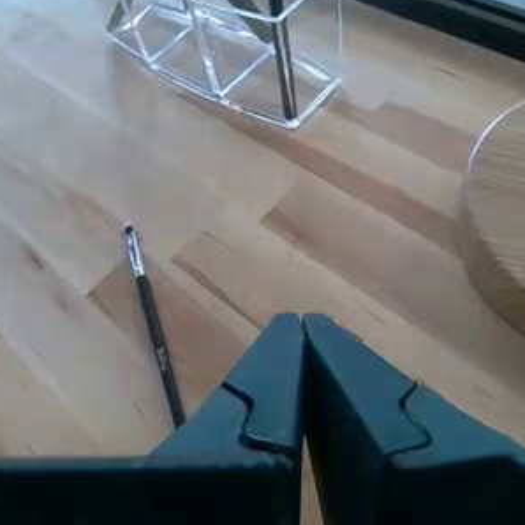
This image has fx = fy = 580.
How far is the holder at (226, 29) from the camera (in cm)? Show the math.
Physical size ≈ 17.8 cm
Edges: (106, 24), (342, 24)
Apparent size = 342 - 106 = 236 px
Depth = focal length * physical size / apparent size = 580 * 17.8 / 236 = 43.7 cm
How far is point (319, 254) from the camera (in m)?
0.30
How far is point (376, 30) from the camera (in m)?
0.39
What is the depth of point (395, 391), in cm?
7.3
